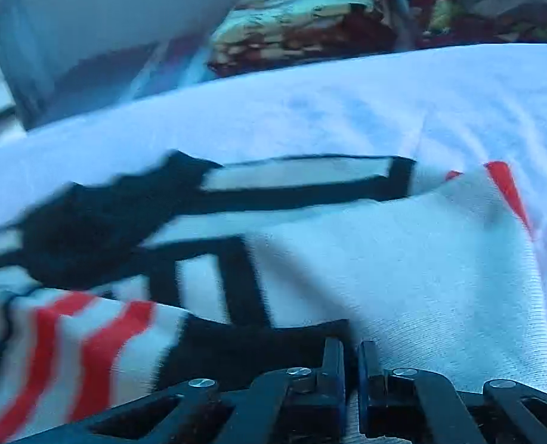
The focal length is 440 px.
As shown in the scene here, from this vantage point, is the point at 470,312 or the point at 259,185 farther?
the point at 259,185

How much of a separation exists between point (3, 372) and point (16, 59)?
6.267ft

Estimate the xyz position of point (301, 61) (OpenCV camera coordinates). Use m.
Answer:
(0.063, -0.422, 1.119)

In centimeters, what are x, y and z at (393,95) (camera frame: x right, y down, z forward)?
(9.1, -9.9, 32.9)

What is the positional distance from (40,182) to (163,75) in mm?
1065

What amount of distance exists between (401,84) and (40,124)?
1352mm

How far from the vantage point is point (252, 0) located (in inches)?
52.72

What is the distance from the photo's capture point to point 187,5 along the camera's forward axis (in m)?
1.63

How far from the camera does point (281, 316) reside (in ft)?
0.59

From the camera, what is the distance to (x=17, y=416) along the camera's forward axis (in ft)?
0.51

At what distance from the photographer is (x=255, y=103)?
366mm

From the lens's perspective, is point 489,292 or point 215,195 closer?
point 489,292

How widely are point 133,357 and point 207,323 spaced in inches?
1.36

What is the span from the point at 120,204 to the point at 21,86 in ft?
6.04

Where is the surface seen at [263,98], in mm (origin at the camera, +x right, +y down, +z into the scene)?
(-10, -104, 370)

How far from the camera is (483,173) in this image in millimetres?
205

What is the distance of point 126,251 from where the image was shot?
0.25m

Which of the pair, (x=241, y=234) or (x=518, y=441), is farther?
(x=241, y=234)

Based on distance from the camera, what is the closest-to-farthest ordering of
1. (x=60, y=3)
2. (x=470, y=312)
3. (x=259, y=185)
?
(x=470, y=312) < (x=259, y=185) < (x=60, y=3)

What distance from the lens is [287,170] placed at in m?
0.27

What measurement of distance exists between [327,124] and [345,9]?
2.875ft

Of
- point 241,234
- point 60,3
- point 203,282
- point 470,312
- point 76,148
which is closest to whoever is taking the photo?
point 470,312

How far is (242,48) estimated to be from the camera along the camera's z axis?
1.13m
